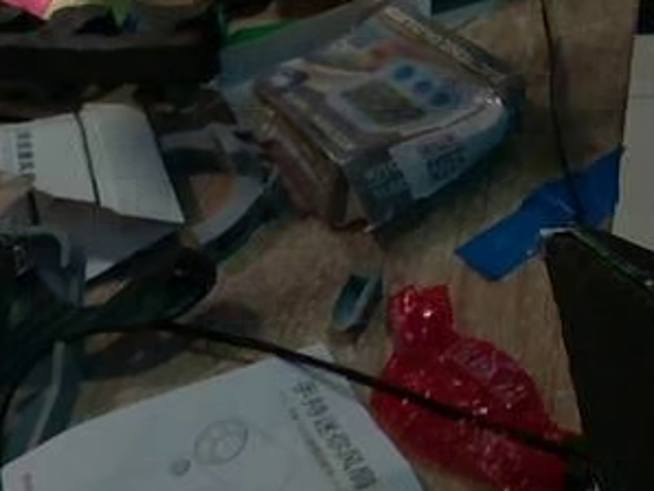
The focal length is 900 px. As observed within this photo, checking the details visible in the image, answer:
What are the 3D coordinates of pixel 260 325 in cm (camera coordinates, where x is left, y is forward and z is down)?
(1.9, 25.1, 2.2)

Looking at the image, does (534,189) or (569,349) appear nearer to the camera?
(569,349)

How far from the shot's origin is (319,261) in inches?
10.50

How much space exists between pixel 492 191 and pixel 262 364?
0.093 metres

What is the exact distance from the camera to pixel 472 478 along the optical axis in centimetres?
20.5

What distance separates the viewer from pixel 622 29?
13.08 inches

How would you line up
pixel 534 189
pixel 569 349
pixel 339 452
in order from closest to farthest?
pixel 569 349, pixel 339 452, pixel 534 189

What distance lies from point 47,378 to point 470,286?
118 mm

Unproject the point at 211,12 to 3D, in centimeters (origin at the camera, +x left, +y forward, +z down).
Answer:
(4.6, 34.9, -9.4)

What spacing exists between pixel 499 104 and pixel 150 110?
13.7 centimetres

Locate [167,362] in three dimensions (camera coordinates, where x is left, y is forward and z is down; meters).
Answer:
(0.044, 0.247, 0.032)

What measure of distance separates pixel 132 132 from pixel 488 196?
0.416 ft

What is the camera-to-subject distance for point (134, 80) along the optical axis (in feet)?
1.162

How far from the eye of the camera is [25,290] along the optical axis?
0.258 metres

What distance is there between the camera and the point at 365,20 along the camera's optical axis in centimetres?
34.4

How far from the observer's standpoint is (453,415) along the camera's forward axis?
0.701 ft

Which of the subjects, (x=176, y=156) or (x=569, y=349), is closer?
(x=569, y=349)

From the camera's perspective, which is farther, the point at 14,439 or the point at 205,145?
the point at 205,145

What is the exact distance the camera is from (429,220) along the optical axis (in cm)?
27.2

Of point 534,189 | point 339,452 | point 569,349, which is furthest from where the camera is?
point 534,189

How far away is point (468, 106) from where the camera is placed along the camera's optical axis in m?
0.288

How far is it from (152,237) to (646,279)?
0.206m

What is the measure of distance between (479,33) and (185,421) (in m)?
0.198
